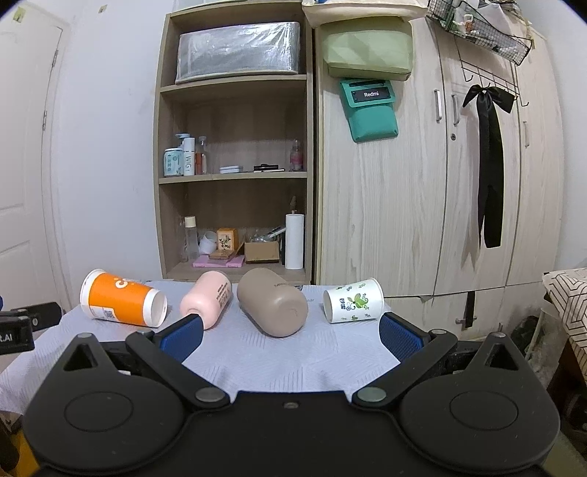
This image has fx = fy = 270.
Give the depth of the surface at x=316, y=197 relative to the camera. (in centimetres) roughly 76.3 centimetres
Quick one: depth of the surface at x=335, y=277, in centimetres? roughly 78.7 centimetres
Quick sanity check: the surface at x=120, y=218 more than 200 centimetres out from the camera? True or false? false
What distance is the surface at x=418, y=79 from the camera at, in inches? roughly 24.5 inches
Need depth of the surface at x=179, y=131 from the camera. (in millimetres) roughly 885 millimetres
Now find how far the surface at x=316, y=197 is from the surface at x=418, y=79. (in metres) roughly 0.489 metres
